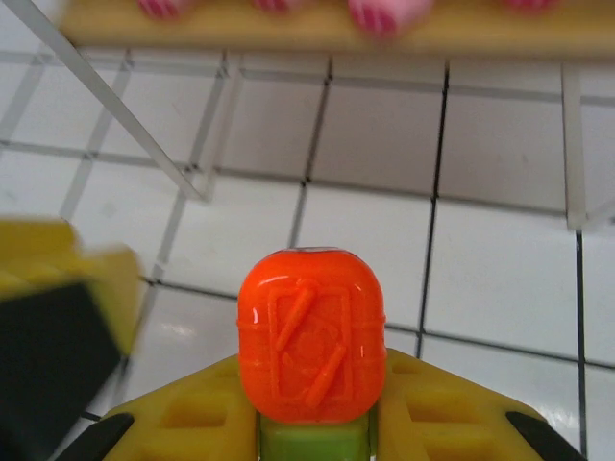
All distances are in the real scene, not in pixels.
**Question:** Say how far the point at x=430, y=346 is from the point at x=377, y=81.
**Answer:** ~221mm.

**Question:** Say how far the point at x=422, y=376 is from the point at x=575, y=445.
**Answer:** ~226mm.

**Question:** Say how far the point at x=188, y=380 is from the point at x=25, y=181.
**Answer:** ~359mm.

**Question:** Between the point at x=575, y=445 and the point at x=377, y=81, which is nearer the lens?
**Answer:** The point at x=575, y=445.

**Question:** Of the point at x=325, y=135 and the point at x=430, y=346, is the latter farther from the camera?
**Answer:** No.

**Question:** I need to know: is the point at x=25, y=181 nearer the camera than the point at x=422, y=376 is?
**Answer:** No.

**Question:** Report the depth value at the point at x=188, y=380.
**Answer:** ~75mm.

